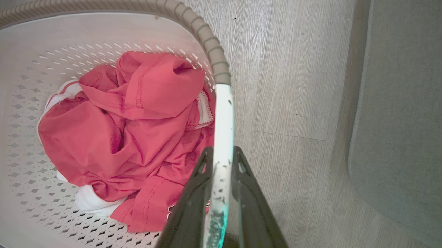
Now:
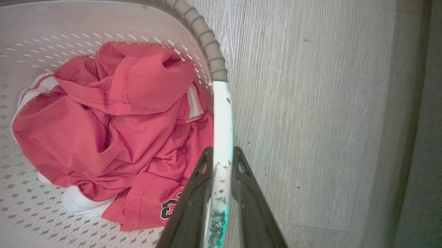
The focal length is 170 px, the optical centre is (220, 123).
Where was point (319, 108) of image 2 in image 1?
[308, 70]
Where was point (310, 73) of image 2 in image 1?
[304, 50]
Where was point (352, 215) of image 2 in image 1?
[325, 133]
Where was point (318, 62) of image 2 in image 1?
[309, 43]
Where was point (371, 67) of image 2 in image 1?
[339, 47]
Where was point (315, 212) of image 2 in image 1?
[303, 130]
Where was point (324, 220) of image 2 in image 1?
[308, 135]
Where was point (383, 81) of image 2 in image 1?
[346, 55]
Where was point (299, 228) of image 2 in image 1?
[293, 140]
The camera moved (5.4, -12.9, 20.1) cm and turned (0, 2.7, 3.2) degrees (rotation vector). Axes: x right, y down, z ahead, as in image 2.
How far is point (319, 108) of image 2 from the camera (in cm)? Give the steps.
Match in image 1: (308, 70)
Lens distortion: small
Corrected for the turn = (308, 70) rotated by (0, -2.7, -3.2) degrees = (295, 67)
Parallax in y = 67 - 108 = -41 px
Pixels from centre = 67 - 123 = -56 px
Depth = (focal length * move down - pixels from centre * move ahead) / parallax = (170 * (-12.9) - (-56) * 20.1) / (-41) = (-2193 - (-1125.6)) / (-41) = -1067.4 / (-41) = 26.0 cm
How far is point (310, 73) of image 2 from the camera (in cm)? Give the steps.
Match in image 1: (304, 50)
Lens distortion: small
Corrected for the turn = (304, 50) rotated by (0, -2.7, -3.2) degrees = (290, 47)
Parallax in y = 47 - 73 = -26 px
Pixels from centre = 47 - 123 = -76 px
Depth = (focal length * move down - pixels from centre * move ahead) / parallax = (170 * (-12.9) - (-76) * 20.1) / (-26) = (-2193 - (-1527.6)) / (-26) = -665.4 / (-26) = 25.6 cm
